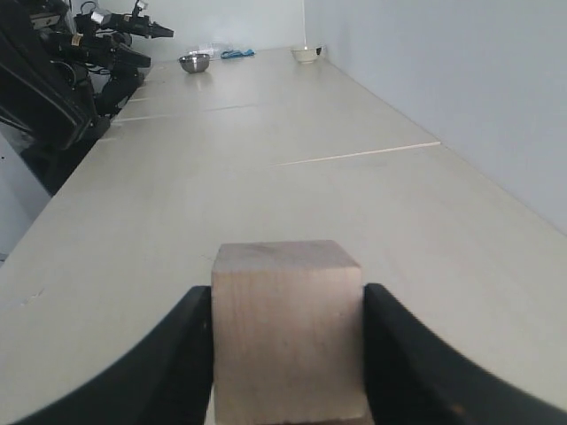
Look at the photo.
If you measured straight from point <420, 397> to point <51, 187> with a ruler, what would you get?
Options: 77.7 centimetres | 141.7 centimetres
141.7 centimetres
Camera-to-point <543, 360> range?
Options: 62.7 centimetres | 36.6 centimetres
36.6 centimetres
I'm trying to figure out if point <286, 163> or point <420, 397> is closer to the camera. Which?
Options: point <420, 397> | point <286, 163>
point <420, 397>
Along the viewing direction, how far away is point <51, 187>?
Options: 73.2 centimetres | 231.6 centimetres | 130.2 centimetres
130.2 centimetres
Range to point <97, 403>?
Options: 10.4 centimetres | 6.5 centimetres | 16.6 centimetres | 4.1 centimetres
6.5 centimetres
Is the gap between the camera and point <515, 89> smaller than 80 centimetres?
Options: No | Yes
Yes
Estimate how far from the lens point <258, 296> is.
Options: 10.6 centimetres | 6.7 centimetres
10.6 centimetres
